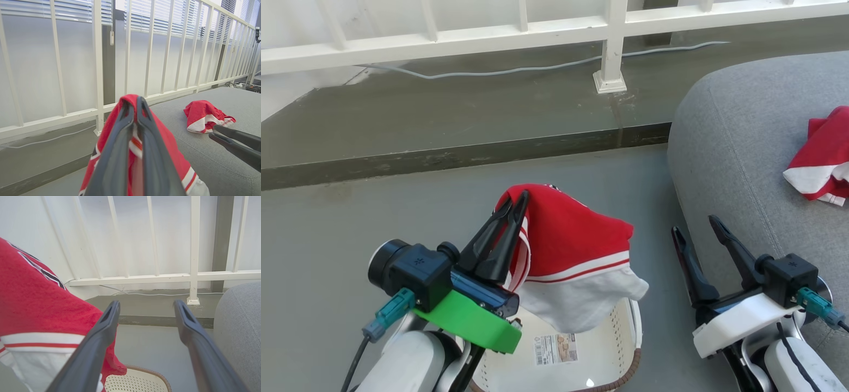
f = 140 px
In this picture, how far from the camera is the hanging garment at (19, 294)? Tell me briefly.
Depth: 4.5 inches.
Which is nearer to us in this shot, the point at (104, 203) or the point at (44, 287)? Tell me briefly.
Closer: the point at (44, 287)
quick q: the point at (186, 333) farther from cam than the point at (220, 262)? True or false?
false
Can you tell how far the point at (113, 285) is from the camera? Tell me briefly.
Close to 43.1 inches.
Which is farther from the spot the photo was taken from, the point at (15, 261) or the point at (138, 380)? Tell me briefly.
The point at (138, 380) sits farther back.
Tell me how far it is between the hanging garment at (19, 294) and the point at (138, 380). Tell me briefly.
Somewhere around 18.5 inches.
